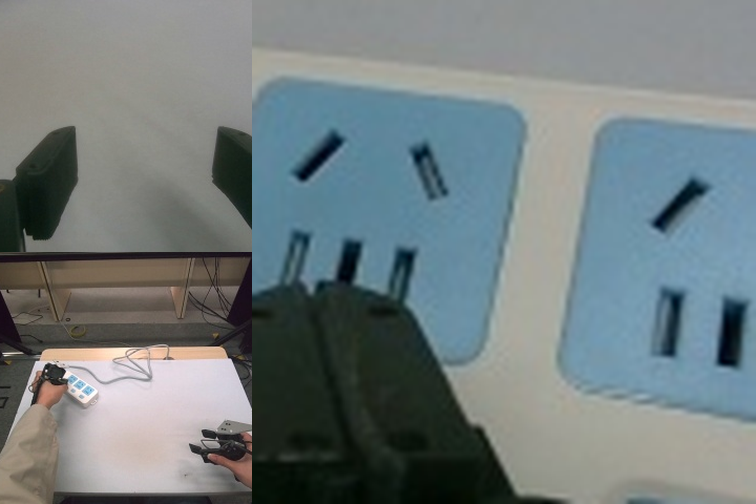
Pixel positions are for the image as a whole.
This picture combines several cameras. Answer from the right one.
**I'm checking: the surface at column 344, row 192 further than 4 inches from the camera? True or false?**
True

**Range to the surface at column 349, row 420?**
81 millimetres

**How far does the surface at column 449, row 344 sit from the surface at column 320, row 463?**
43 millimetres

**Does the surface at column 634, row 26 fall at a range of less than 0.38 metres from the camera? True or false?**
True

